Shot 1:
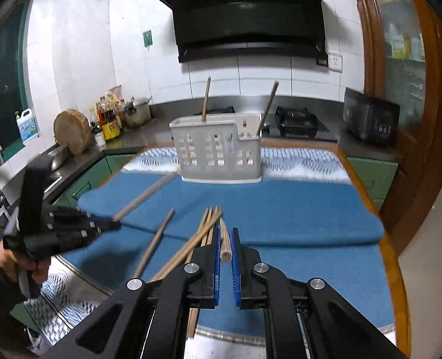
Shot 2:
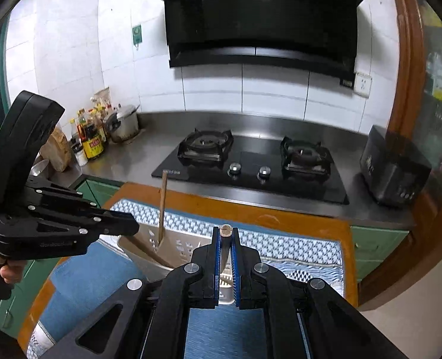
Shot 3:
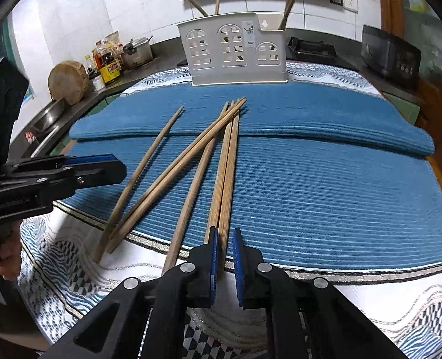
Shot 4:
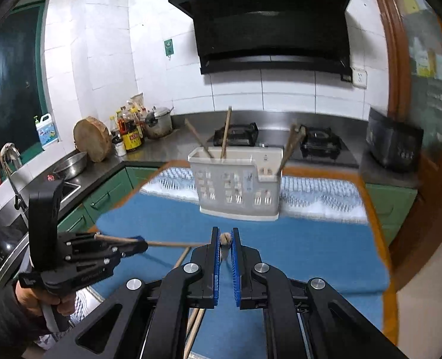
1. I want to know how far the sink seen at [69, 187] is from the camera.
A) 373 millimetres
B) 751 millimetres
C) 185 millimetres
B) 751 millimetres
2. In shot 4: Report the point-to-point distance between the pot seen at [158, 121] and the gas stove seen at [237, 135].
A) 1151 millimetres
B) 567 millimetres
B) 567 millimetres
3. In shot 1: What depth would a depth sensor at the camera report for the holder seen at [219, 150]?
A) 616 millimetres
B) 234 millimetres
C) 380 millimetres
C) 380 millimetres
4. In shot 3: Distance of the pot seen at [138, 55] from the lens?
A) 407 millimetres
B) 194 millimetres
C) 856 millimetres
C) 856 millimetres
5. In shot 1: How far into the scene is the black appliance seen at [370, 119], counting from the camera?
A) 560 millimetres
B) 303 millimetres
A) 560 millimetres
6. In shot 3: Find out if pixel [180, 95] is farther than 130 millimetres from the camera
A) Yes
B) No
A) Yes
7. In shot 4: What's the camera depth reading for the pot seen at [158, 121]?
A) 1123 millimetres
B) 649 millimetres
A) 1123 millimetres
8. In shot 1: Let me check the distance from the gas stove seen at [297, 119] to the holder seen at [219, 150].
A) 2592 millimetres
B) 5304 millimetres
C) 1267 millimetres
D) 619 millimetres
D) 619 millimetres
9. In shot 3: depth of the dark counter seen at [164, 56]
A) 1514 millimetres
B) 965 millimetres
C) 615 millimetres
B) 965 millimetres
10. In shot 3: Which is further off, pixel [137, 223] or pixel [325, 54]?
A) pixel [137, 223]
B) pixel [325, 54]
B) pixel [325, 54]
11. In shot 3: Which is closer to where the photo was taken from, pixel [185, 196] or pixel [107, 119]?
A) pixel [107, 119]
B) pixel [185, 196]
B) pixel [185, 196]
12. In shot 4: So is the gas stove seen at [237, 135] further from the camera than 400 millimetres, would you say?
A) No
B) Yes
B) Yes
